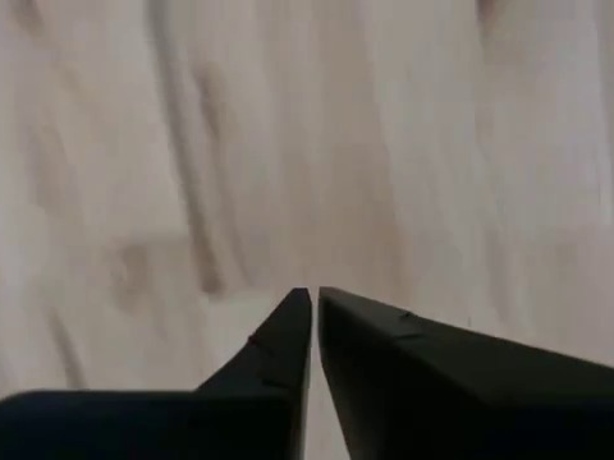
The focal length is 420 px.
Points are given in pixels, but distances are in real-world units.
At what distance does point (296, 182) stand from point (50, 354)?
138 mm

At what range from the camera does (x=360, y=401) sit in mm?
75

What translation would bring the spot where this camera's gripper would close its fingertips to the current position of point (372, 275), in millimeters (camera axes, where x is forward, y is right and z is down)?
(72, 27, 0)

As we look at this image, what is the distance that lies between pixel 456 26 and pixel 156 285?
0.166 m

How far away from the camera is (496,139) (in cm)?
17.8

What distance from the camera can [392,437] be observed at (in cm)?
6.2

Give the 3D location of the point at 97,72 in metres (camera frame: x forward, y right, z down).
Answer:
(0.170, -0.089, -0.067)

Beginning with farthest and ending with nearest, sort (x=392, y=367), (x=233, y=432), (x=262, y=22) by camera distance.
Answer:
(x=262, y=22) → (x=392, y=367) → (x=233, y=432)

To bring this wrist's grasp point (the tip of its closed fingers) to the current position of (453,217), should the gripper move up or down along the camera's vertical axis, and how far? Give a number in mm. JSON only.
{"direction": "up", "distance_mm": 24}

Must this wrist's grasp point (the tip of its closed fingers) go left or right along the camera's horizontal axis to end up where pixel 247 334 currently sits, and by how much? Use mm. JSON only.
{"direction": "left", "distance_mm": 28}

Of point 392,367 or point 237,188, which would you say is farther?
point 237,188

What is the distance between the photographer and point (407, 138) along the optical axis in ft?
0.580

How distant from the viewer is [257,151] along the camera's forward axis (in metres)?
0.175

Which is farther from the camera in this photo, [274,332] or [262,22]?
[262,22]

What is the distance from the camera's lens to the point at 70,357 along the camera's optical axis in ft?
0.595

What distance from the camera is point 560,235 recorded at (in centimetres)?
18.3

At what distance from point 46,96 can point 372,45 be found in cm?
14.0

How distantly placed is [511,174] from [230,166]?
0.117 meters

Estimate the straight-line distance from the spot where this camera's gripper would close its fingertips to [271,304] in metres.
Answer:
0.076

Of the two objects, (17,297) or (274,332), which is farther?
(17,297)

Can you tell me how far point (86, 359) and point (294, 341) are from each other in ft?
0.502

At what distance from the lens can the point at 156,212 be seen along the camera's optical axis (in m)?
0.176

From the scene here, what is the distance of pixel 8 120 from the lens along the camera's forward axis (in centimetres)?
17.0

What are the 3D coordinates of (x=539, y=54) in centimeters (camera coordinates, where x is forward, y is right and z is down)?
(17.5, 9.3, -7.1)

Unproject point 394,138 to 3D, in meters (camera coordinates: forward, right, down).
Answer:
(0.177, 0.036, -0.038)

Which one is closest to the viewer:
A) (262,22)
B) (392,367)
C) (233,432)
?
(233,432)

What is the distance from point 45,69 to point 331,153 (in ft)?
0.421
